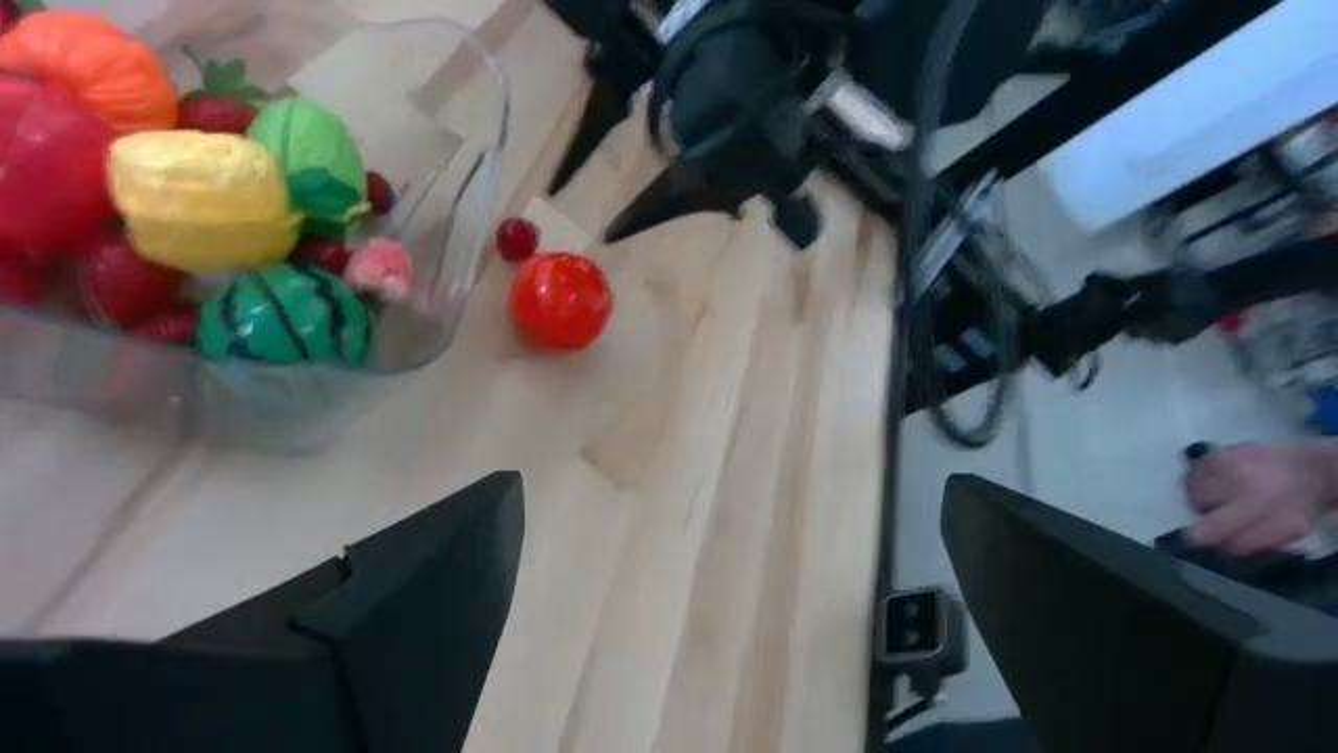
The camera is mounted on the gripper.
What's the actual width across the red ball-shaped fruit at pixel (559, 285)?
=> 0.051 m.
